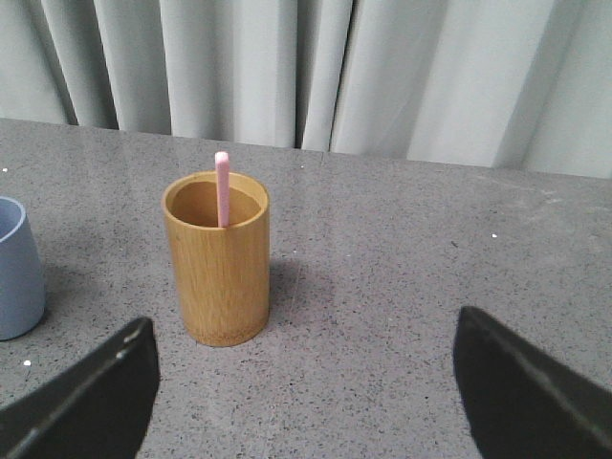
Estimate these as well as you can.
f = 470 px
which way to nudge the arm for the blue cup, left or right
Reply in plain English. I'm going with left.
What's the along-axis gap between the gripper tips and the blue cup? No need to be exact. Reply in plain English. 24 cm or so.
